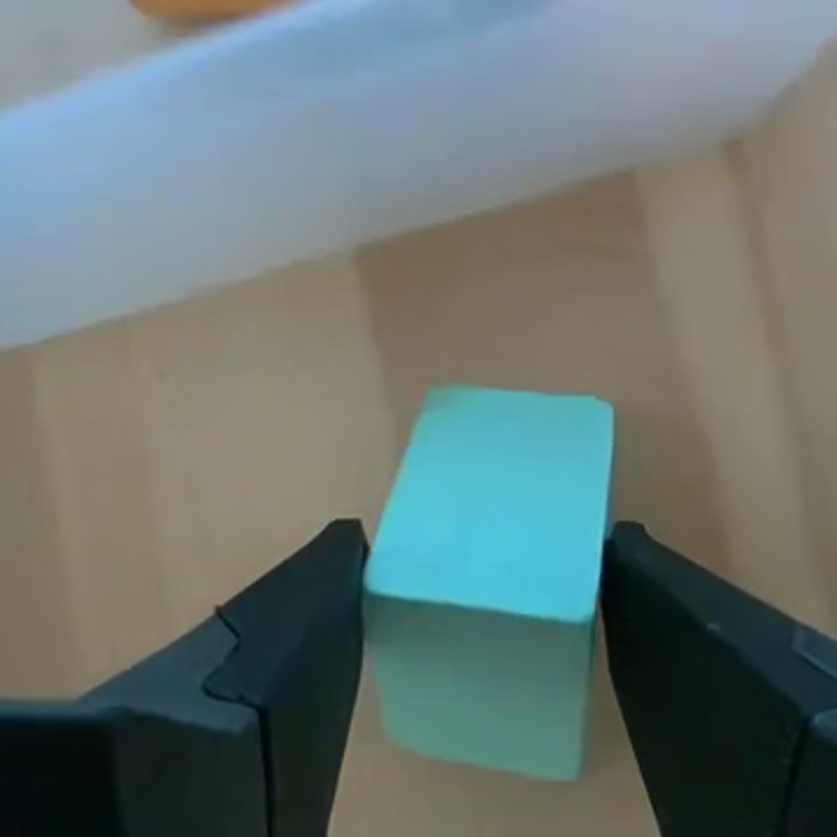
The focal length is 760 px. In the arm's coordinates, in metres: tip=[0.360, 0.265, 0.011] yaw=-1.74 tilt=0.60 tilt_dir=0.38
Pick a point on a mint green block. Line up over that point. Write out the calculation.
Mint green block: pixel (491, 559)
Going straight down, the gripper lands at: (485, 558)
Offset right in the picture ≈ 0.005 m
Offset up in the picture ≈ 0.001 m
Picture right, in the arm's axes = (cos(yaw), sin(yaw)) = (cos(-1.74), sin(-1.74)) = (-0.168, -0.986)
Picture up, in the arm's axes = (-sin(yaw), cos(yaw)) = (0.986, -0.168)
Move = offset right · picture right + offset up · picture up = 0.005 · (-0.168, -0.986) + 0.001 · (0.986, -0.168) = (0.000, -0.005) m
Goal = tip + move = (0.360, 0.265) + (0.000, -0.005) = (0.360, 0.260) m
Distance to move = √(0.000² + (-0.005)²) = 0.005 m
Lined up before moving (within 0.02 m)? 0.005 < 0.02, so yes
